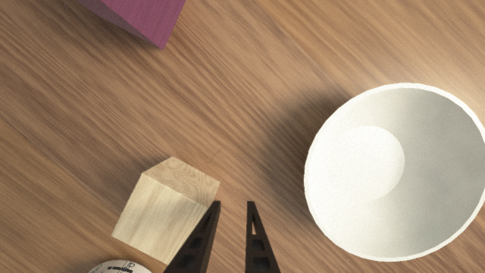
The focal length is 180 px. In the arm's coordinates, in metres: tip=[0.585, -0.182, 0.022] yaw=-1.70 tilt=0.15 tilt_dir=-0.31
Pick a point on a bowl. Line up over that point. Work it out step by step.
Bowl: pixel (396, 172)
Spot straight below the gripper: (237, 176)
Gap right in the image ~ 0.139 m
Gap up in the image ~ 0.005 m
Image right, in the arm's axes = (cos(yaw), sin(yaw)) = (cos(-1.70), sin(-1.70)) = (-0.129, -0.992)
Image up, in the arm's axes = (-sin(yaw), cos(yaw)) = (0.992, -0.129)
Move = gap right * image right + gap up * image up = 0.139 * (-0.129, -0.992) + 0.005 * (0.992, -0.129) = (-0.013, -0.139) m
New position = tip + move = (0.585, -0.182) + (-0.013, -0.139) = (0.572, -0.321) m
Length of the move = sqrt((-0.013)**2 + (-0.139)**2) = 0.140 m
Already lined up (within 0.02 m)? 0.140 >= 0.02, so no
